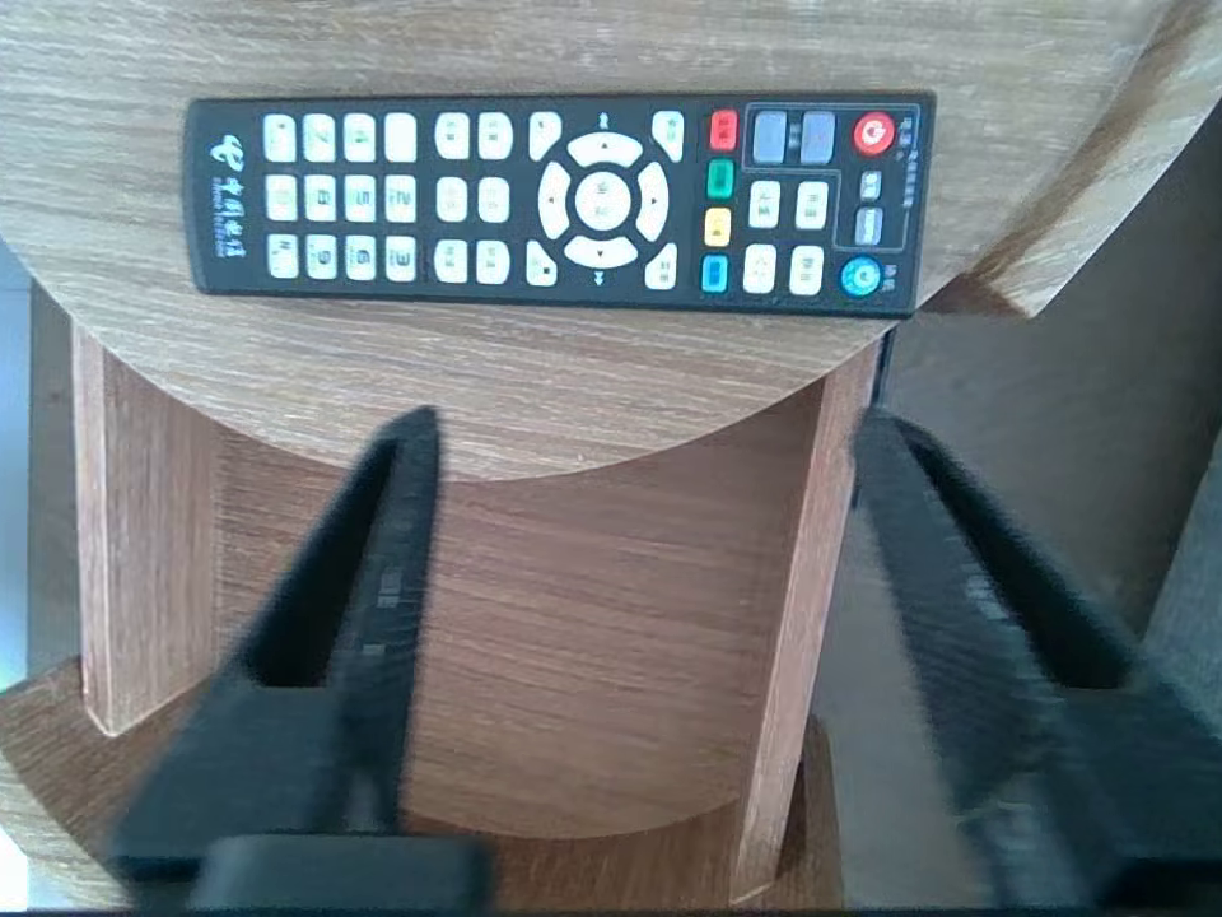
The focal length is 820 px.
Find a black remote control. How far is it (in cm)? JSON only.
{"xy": [642, 201], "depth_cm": 19.2}
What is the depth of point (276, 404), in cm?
24.6
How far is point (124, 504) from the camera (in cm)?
32.7
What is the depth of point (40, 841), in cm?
32.1
